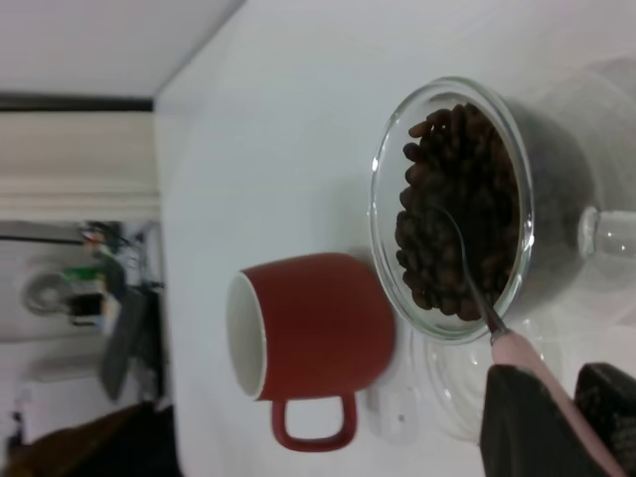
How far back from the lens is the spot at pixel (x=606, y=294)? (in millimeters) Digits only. 240
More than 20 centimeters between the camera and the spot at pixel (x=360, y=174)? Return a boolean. True
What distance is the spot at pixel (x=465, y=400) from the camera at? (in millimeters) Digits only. 322
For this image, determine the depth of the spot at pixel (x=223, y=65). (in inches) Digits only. 25.3
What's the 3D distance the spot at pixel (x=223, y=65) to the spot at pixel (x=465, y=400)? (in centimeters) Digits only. 45.5
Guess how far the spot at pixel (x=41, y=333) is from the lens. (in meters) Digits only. 2.778
